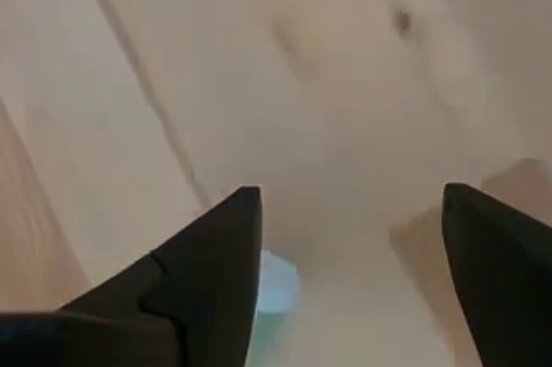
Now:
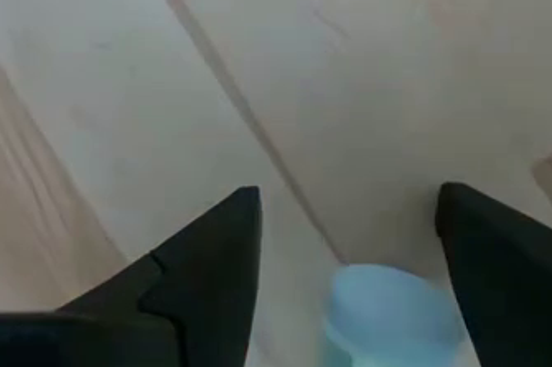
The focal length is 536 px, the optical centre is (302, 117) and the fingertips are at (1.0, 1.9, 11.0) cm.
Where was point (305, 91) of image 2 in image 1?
[235, 165]
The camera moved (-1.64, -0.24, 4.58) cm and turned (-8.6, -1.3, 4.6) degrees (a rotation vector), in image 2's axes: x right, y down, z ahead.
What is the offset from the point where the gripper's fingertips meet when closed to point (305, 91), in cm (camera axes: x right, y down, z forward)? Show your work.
Match in image 1: (235, 165)
Lens distortion: small
With the camera's turn undone = (235, 165) rotated by (8.6, 1.3, -4.6) degrees = (248, 89)
Disparity in x = 248 - 305 = -57 px
Pixels from centre = 248 - 302 = -54 px
Depth = (focal length * move right - pixels from centre * move ahead) / disparity = (536 * (-1.64) - (-54) * 4.58) / (-57) = (-879.04 - (-247.32)) / (-57) = -631.72 / (-57) = 11.1 cm
Right of the camera = (x - centre x) * depth / focal length = (305 - 302) * 11.1 / 536 = 0.1 cm
Down from the camera = (y - centre y) * depth / focal length = (91 - 117) * 11.1 / 536 = -0.5 cm
From the fingertips = (right, down, depth) - fingertips = (0.1, -0.5, 11.1) - (1.0, 1.9, 11.0) = (-0.9, -2.4, 0.1) cm
Between the fingers? no
